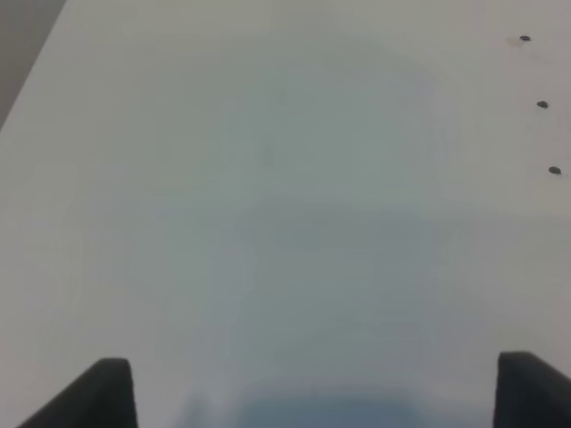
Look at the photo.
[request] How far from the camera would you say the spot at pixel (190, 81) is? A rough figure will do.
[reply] 46 cm.
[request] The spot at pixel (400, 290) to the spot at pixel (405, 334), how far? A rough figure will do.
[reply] 3 cm.
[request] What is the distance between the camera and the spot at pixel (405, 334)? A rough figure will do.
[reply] 33 cm.
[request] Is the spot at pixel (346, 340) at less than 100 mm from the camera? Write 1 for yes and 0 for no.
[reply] 0
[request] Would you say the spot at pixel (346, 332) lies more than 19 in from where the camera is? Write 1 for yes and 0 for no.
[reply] 0
